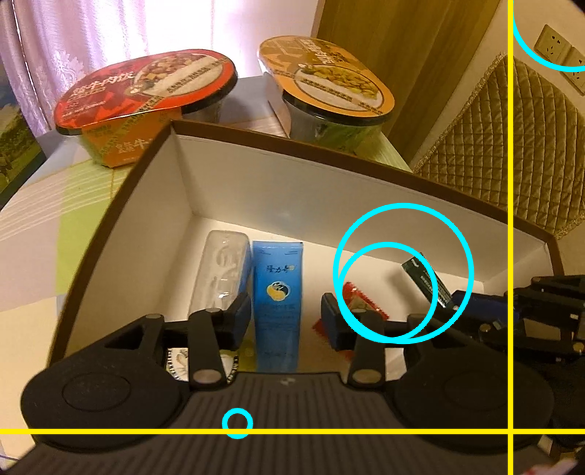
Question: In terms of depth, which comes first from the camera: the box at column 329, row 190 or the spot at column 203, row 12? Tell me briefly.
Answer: The box at column 329, row 190, it seems.

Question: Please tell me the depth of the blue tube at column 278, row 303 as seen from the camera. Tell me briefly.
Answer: Roughly 20.7 centimetres from the viewpoint.

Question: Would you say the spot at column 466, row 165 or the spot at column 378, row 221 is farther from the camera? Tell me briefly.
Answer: The more distant is the spot at column 466, row 165.

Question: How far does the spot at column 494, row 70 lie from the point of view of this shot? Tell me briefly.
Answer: 42.1 centimetres from the camera.

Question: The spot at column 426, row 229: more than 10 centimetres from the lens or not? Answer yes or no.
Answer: Yes.

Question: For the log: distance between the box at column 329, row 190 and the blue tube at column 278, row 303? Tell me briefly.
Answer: Roughly 9.4 centimetres.

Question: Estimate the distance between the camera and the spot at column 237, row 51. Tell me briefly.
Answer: The depth is 81.5 centimetres.

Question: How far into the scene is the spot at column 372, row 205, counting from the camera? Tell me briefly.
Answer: I'd estimate 18.9 centimetres.

